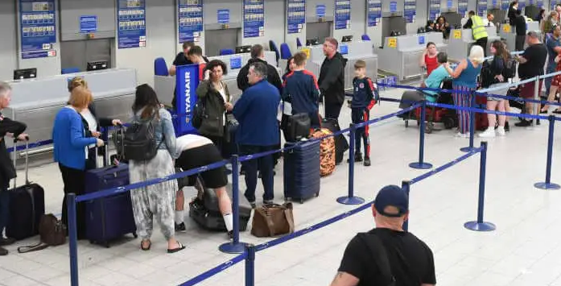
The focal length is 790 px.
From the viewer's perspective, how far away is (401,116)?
12.7 meters

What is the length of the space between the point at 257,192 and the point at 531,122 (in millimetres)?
5839

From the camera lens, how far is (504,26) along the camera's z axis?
72.4 ft

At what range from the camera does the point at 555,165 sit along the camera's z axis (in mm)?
9916

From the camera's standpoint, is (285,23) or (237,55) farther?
(285,23)

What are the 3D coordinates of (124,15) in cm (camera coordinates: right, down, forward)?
(-253, -206, 1275)

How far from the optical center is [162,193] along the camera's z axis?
259 inches

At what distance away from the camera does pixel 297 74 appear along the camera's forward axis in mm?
8824

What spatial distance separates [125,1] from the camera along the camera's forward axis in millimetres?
12740

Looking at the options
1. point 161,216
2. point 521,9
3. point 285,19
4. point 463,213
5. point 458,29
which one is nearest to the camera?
point 161,216

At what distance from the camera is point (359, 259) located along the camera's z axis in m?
3.29

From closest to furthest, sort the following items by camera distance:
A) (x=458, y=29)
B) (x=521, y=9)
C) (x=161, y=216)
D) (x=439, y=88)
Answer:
1. (x=161, y=216)
2. (x=439, y=88)
3. (x=458, y=29)
4. (x=521, y=9)

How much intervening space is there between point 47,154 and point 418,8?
13.3 meters

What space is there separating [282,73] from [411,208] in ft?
23.6

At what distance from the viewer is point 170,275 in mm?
6147

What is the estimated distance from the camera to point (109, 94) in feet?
34.9

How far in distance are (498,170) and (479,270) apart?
361cm

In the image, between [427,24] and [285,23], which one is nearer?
[285,23]

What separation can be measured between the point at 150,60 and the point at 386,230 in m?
10.4

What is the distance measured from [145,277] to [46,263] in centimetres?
90

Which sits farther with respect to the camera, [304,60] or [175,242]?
[304,60]

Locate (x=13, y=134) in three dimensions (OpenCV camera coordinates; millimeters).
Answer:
(-2223, -67, 6561)

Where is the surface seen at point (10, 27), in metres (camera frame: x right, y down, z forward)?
(-3.80, -1.62, 11.09)
